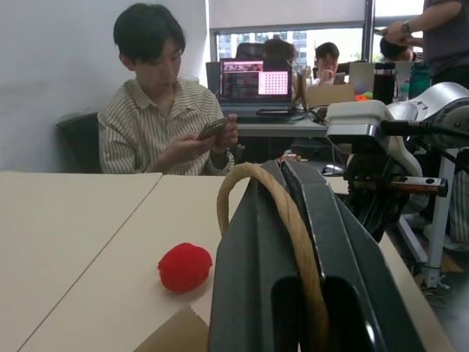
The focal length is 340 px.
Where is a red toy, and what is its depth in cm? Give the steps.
Pixel: (185, 265)
Opposite edges: (165, 287), (203, 249)
Apparent span = √((203 − 165)² + (287 − 249)²) = 54 px
Actual span ≈ 6.5 cm
Depth = focal length × actual span / apparent span = 340 × 6.5 / 54 = 40.9 cm
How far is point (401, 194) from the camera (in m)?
0.298
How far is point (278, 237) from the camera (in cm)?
6.4
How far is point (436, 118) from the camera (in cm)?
31.3
